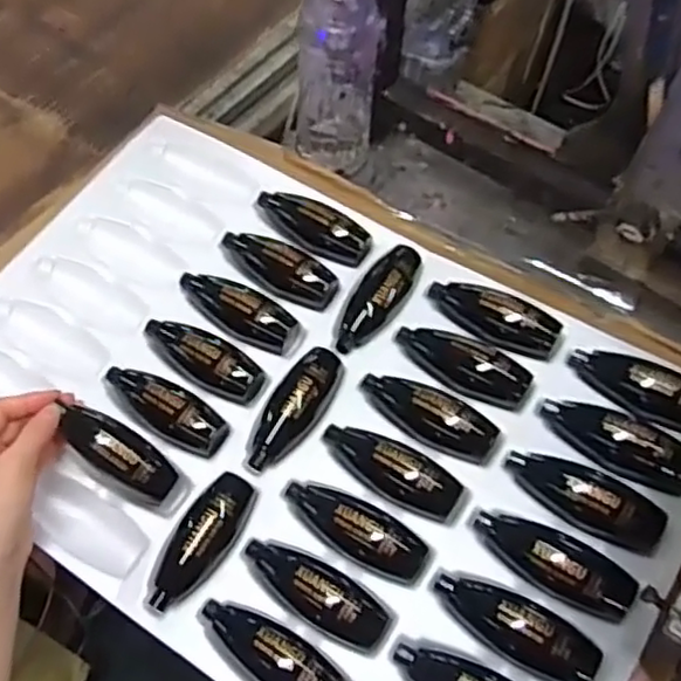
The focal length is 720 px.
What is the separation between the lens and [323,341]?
22.19 inches

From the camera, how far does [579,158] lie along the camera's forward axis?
2.137 ft

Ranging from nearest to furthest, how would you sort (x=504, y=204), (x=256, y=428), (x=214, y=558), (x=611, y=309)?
(x=214, y=558) → (x=256, y=428) → (x=611, y=309) → (x=504, y=204)

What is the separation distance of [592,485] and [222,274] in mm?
319

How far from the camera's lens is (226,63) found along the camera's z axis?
85.9cm

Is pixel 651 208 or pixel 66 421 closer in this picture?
pixel 66 421

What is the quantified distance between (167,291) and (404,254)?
19.2 cm

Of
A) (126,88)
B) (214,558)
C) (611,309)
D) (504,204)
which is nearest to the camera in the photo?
(214,558)

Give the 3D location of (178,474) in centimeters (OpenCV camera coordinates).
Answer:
(-11.5, 9.6, 49.5)

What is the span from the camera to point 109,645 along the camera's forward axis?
50.10 inches

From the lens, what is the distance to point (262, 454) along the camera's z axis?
0.502 meters

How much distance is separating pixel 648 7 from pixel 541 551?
390 millimetres

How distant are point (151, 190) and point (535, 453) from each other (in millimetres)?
385

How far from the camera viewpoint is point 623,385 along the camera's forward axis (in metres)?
0.575

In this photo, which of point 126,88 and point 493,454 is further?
point 126,88

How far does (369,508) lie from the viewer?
49.3 centimetres

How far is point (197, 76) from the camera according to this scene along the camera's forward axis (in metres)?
0.846

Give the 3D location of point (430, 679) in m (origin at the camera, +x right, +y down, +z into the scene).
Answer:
(0.055, 0.210, 0.433)

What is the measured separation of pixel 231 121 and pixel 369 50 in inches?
9.69

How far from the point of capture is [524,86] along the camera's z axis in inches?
60.03

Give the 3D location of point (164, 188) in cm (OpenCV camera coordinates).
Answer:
(-15.5, -13.0, 63.3)

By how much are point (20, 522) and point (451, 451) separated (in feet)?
0.972

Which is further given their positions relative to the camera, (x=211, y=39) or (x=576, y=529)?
(x=211, y=39)
